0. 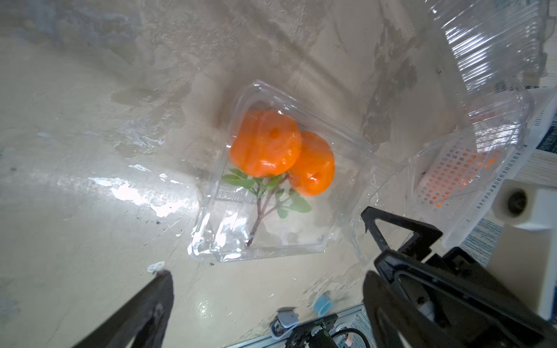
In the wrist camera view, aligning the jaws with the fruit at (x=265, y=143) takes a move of 0.4 cm left and 3.2 cm up.
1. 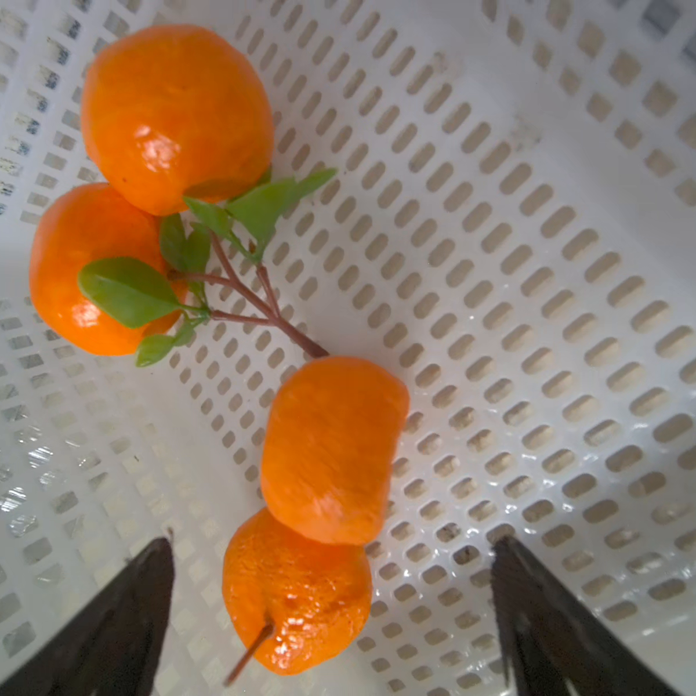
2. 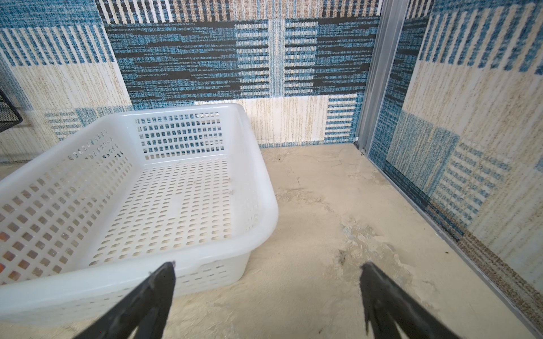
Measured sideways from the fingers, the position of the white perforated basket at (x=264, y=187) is 0.6 cm left.
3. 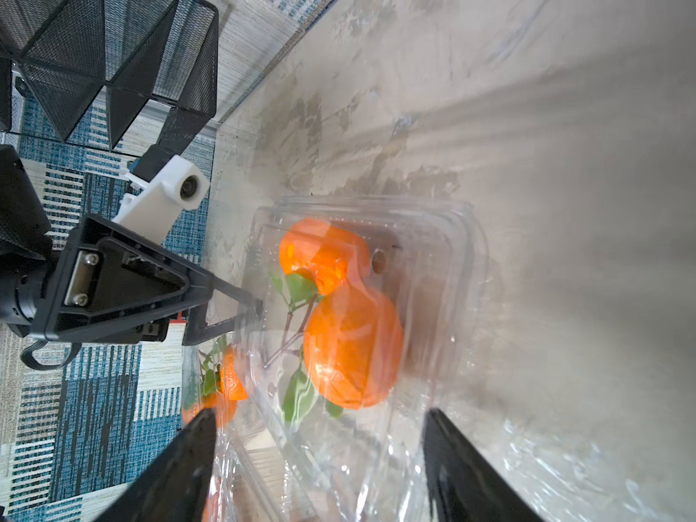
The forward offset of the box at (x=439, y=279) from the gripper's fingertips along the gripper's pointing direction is 8.5 cm.
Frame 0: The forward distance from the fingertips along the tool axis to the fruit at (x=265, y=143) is 9.1 cm.
